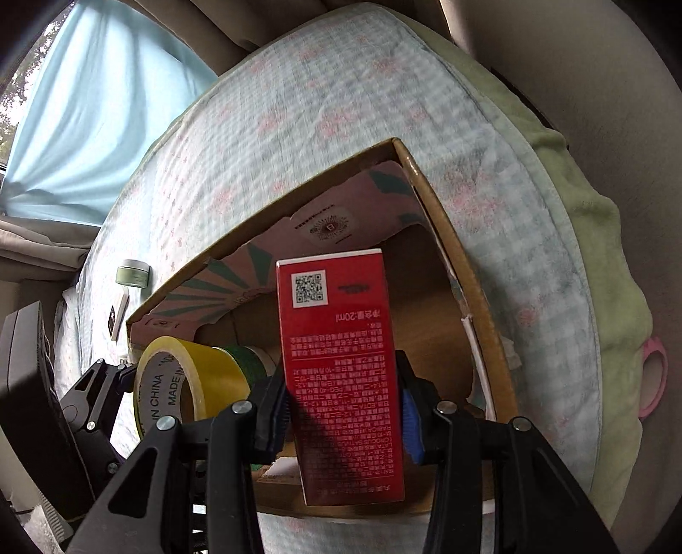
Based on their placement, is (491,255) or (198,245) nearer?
(491,255)

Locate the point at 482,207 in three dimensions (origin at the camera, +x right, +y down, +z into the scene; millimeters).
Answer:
(108, -64, 171)

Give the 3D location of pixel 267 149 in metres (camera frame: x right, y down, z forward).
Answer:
(-0.091, -0.175, 0.280)

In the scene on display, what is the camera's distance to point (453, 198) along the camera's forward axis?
18.2cm

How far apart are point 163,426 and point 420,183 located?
0.425 ft

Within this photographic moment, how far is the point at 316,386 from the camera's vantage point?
0.09 meters

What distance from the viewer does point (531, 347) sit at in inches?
5.83

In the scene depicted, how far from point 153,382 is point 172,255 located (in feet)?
0.88

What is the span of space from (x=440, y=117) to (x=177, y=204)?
0.41m

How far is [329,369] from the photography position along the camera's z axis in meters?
0.09

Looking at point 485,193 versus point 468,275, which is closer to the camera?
point 468,275

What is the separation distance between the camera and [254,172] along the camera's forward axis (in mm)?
283

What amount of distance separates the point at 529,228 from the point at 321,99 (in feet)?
0.89

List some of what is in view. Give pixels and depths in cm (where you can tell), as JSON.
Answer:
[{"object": "red carton", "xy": [337, 341], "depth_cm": 9.2}, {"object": "tape roll", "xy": [213, 371], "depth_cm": 13.0}, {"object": "pink ring", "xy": [654, 379]}]

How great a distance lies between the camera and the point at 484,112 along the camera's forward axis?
0.563 ft

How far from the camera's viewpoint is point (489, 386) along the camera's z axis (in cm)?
8.8

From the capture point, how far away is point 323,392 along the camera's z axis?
8.9 centimetres

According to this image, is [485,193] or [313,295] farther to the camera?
[485,193]
